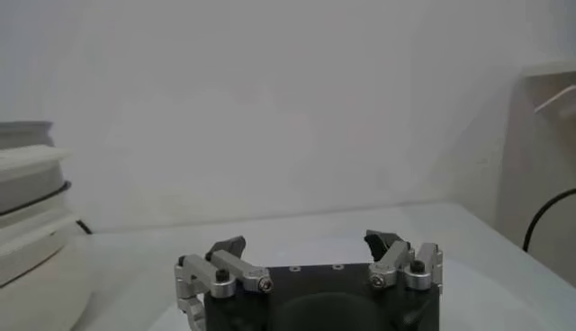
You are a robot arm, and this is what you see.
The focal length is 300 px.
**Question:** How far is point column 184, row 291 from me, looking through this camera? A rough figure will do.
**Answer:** It's about 7 in away.

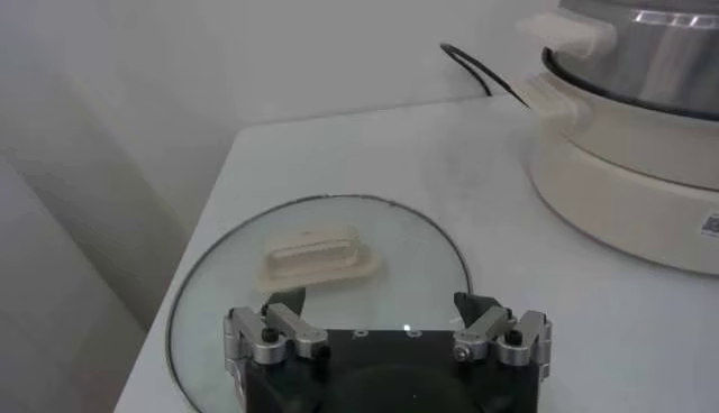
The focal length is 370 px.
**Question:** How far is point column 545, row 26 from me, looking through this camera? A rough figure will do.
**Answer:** It's about 12 in away.

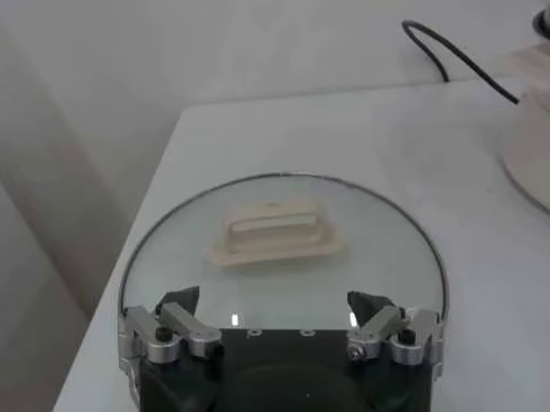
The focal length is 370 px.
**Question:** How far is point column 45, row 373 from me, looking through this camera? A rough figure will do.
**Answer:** It's about 25 in away.

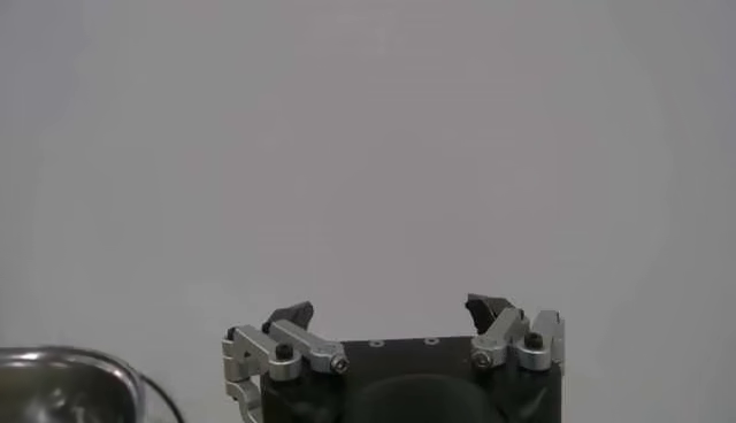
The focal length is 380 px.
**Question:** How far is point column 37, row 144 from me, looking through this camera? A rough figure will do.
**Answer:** It's about 23 in away.

